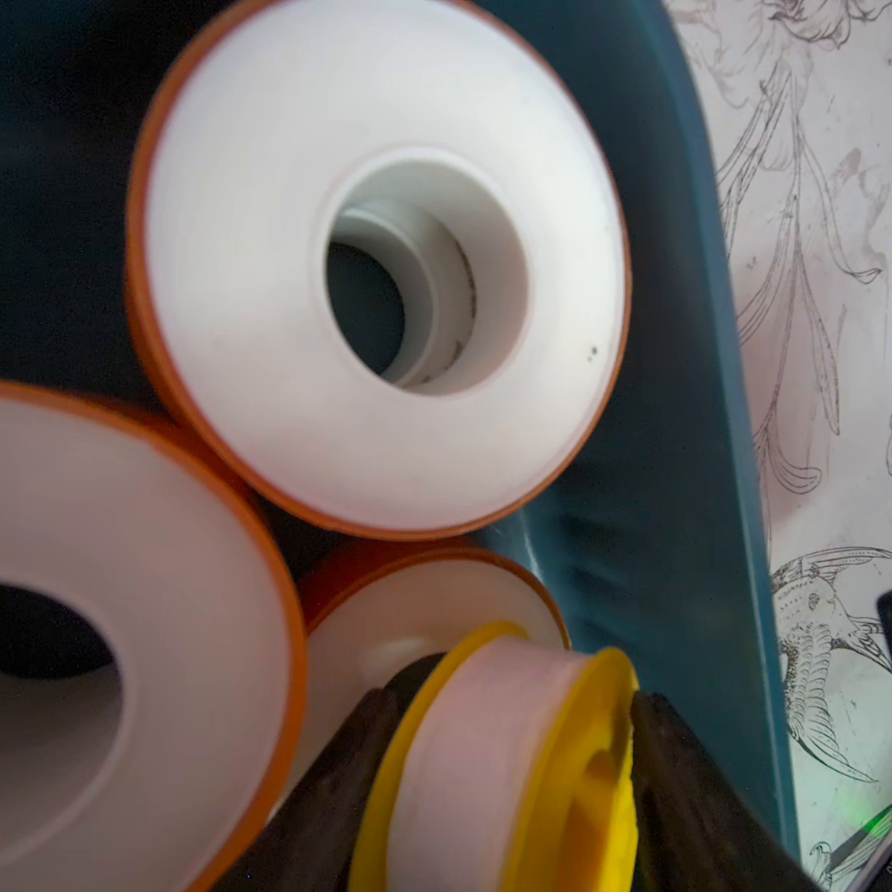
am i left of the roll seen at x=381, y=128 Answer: no
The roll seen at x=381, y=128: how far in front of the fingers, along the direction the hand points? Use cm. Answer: roughly 2 centimeters
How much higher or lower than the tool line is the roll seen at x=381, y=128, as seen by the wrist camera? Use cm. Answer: 9 centimeters up
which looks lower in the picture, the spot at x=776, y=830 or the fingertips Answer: the spot at x=776, y=830
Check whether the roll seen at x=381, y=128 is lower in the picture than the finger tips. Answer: no
